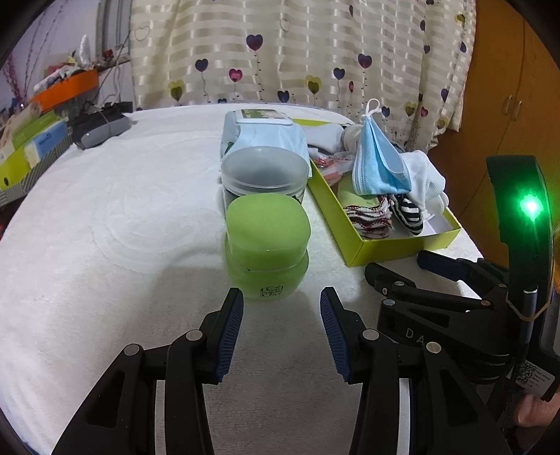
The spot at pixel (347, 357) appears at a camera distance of 6.7 cm.
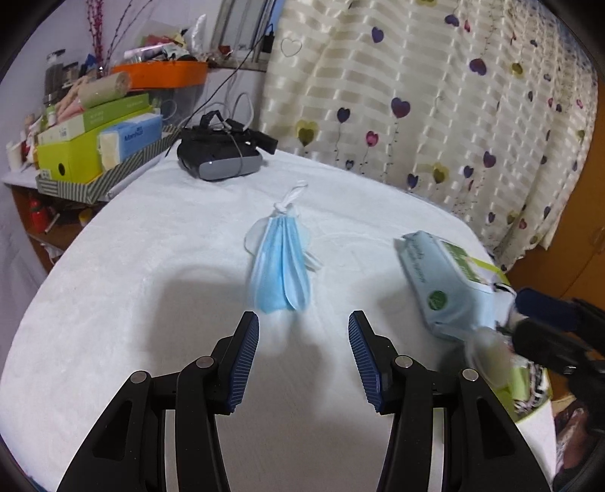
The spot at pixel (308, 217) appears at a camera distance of 33.3 cm.
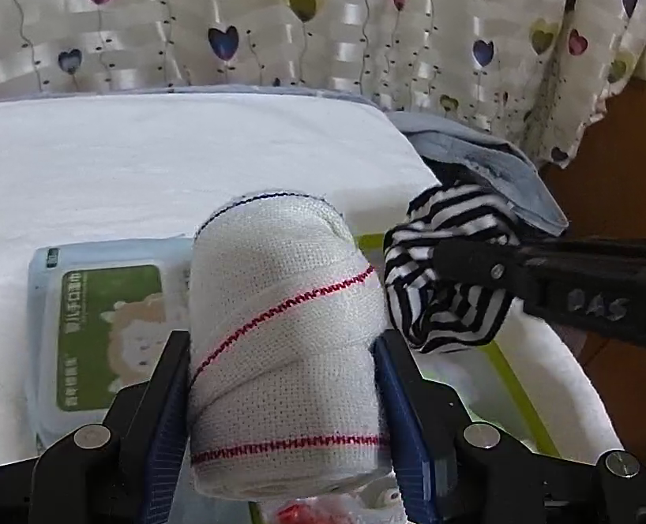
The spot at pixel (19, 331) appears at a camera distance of 24.4 cm.
